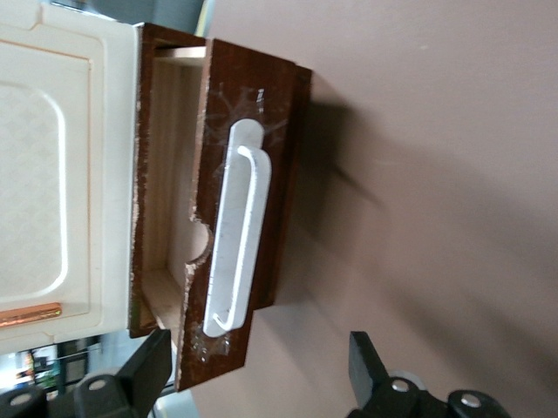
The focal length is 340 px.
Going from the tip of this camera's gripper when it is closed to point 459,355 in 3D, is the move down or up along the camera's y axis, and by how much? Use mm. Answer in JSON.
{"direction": "down", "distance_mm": 73}

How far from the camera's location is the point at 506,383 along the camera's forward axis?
0.879ft

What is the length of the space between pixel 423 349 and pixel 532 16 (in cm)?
28.8

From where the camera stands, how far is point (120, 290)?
0.393 metres

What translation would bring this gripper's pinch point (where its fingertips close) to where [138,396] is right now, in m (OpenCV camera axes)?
(-0.037, 0.010, -0.049)

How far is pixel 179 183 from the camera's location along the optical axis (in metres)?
0.452

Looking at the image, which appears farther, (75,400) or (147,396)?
(147,396)

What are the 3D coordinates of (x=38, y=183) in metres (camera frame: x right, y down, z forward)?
(-0.235, -0.030, 0.324)

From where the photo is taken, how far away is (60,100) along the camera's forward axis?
0.316m

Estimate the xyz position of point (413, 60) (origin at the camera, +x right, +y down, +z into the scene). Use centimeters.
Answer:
(12.4, -14.4, 31.5)

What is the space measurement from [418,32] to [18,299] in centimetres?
46.8

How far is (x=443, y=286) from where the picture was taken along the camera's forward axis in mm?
305

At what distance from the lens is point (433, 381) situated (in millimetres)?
319

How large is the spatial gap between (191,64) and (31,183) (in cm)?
19.7

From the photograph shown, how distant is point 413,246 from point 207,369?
248mm

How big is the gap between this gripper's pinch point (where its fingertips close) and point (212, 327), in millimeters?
189

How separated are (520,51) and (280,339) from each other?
1.517 ft

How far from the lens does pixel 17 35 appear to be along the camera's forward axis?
0.289 metres

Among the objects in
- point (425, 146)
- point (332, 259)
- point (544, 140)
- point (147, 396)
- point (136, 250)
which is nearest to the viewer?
point (147, 396)

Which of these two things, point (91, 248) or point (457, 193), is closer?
point (457, 193)

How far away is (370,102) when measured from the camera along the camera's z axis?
359mm

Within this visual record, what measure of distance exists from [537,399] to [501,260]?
103 millimetres

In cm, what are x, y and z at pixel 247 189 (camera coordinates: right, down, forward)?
(-3.0, -2.2, 29.4)

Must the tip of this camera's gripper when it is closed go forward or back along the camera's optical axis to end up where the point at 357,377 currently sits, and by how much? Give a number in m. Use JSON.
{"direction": "back", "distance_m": 0.032}

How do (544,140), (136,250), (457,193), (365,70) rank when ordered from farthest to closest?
(136,250), (365,70), (457,193), (544,140)

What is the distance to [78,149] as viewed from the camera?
333mm

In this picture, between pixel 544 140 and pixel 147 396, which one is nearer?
pixel 147 396
